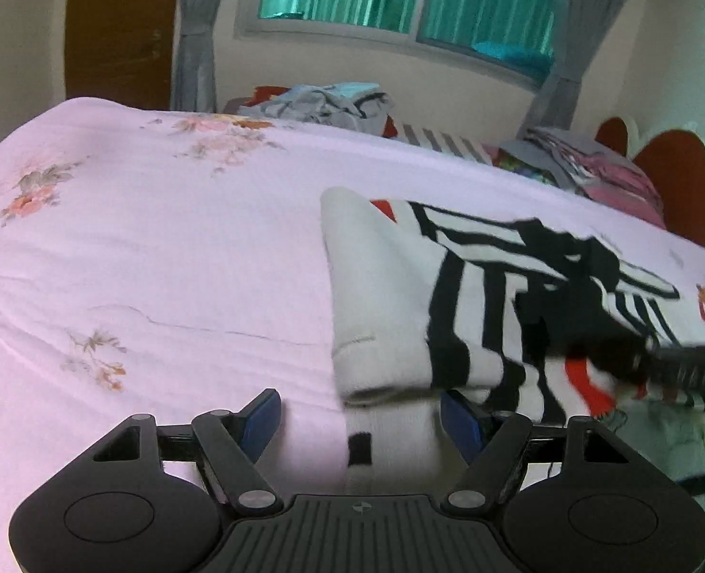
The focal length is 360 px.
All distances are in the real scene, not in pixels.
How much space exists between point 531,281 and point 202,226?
0.879ft

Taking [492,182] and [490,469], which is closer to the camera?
[490,469]

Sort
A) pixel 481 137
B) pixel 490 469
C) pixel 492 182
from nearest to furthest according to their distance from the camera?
pixel 490 469, pixel 492 182, pixel 481 137

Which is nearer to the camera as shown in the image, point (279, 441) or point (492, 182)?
point (279, 441)

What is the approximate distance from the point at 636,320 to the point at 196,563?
0.375 metres

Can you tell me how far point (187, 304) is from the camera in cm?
20.0

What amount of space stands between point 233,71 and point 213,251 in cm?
174.2

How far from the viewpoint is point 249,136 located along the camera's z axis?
0.420m

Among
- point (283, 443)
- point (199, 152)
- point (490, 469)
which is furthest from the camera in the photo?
point (199, 152)

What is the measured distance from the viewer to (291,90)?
116.1cm

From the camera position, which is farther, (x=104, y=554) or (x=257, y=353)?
(x=257, y=353)

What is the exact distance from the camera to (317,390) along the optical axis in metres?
0.173

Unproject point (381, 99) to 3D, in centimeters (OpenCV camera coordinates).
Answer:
(11.3, -76.6, 132.0)

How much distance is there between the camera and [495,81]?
1.519 m

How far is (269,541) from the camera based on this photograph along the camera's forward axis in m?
0.047

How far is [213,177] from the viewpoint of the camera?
326mm

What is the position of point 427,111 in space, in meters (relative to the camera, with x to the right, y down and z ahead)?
(0.368, -0.889, 1.630)

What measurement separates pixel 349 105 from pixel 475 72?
0.793 metres

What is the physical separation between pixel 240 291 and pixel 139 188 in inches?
7.30

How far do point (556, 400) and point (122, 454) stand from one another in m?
0.210

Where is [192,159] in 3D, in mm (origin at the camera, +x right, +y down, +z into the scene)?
(-177, -142, 350)

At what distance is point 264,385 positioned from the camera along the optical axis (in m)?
0.168

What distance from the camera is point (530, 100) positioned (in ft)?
5.117
